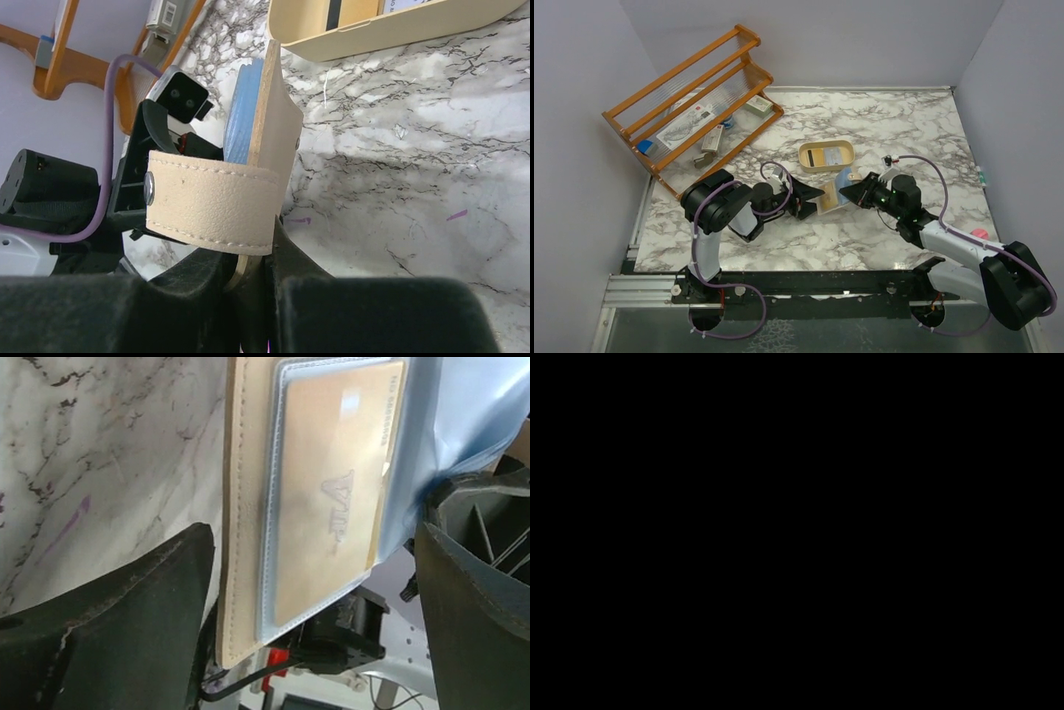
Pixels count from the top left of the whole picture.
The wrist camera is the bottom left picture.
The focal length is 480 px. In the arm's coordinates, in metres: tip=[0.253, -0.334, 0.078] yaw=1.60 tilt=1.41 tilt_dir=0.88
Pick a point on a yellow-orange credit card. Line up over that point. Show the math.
Yellow-orange credit card: pixel (331, 476)
Spot straight below the gripper: (99, 485)
Offset right in the image ≈ 0.018 m
Offset up in the image ≈ -0.012 m
Image right, in the arm's axes = (cos(yaw), sin(yaw)) = (cos(1.60), sin(1.60)) = (-0.029, 1.000)
Image up, in the arm's axes = (-sin(yaw), cos(yaw)) = (-1.000, -0.029)
Move = offset right × image right + offset up × image up = 0.018 × (-0.029, 1.000) + (-0.012) × (-1.000, -0.029) = (0.011, 0.018) m
Goal = tip + move = (0.253, -0.334) + (0.011, 0.018) = (0.264, -0.316) m
Distance to move = √(0.011² + 0.018²) = 0.021 m
Lined up before the move (within 0.02 m)? 0.021 ≥ 0.02, so no
